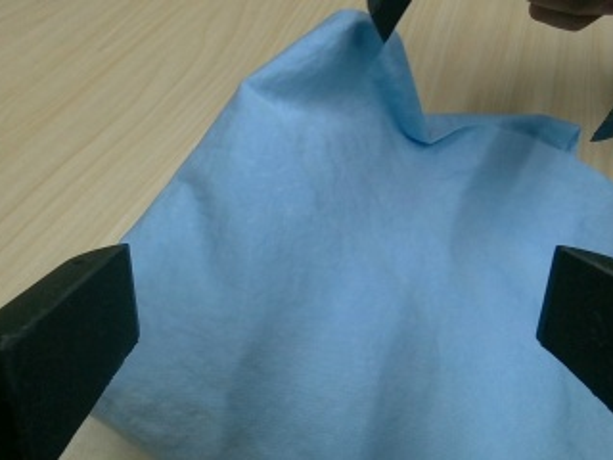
How far from the camera would you say the point at 215,39 is, in centimetres?
The depth at the point at 215,39 is 32.0 centimeters.
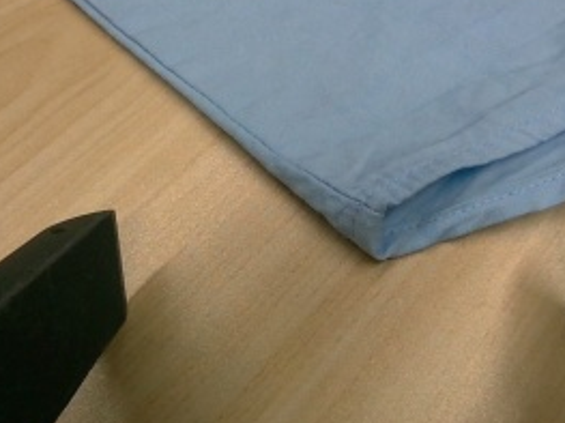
How far from the camera would you say the point at 419,97 is, in centimetres?
The depth at the point at 419,97 is 11.7 centimeters.
